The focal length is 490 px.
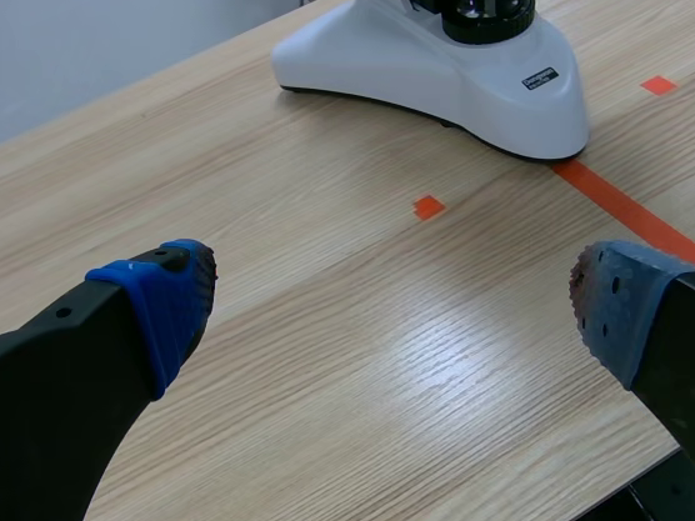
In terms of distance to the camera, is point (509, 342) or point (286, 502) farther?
point (509, 342)

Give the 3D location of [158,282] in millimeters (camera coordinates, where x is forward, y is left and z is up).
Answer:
(97, 37, -4)

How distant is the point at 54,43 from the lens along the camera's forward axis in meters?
1.19

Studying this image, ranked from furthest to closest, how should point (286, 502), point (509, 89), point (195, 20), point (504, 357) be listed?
point (195, 20)
point (509, 89)
point (504, 357)
point (286, 502)

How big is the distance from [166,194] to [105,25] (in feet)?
3.48

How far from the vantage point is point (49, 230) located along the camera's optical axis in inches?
17.30

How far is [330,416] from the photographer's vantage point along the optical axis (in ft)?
0.91

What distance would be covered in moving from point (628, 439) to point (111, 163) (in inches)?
18.98

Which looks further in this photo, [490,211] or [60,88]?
[60,88]

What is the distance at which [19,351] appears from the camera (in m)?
0.07

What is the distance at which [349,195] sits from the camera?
1.260 ft

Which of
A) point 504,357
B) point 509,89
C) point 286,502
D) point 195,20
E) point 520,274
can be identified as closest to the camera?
point 286,502

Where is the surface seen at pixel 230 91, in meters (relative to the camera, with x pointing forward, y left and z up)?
(0.521, 0.123, 0.178)

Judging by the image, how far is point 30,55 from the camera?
3.870ft

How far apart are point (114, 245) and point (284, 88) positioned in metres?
0.22

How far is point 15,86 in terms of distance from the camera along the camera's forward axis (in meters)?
1.20

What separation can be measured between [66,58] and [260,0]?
563 millimetres

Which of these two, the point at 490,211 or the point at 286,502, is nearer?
the point at 286,502

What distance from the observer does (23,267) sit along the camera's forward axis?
16.33 inches

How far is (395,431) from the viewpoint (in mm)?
263

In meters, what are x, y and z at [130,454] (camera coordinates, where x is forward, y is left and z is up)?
(0.288, 0.128, -0.114)

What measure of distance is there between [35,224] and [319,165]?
26.8cm

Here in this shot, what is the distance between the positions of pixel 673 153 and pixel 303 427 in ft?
1.03
